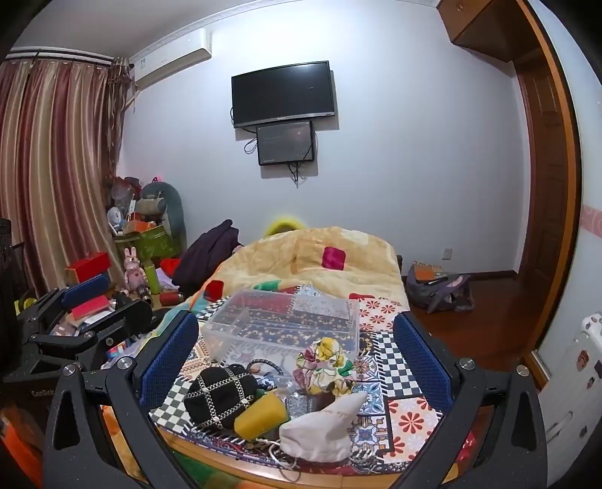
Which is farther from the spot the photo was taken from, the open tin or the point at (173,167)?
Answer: Not in this picture
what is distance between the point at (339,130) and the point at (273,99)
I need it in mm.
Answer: 507
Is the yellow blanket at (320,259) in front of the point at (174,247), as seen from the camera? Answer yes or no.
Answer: Yes
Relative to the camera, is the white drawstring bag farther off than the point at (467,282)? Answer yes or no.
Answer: No
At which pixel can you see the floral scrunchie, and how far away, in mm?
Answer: (326,366), 277 millimetres
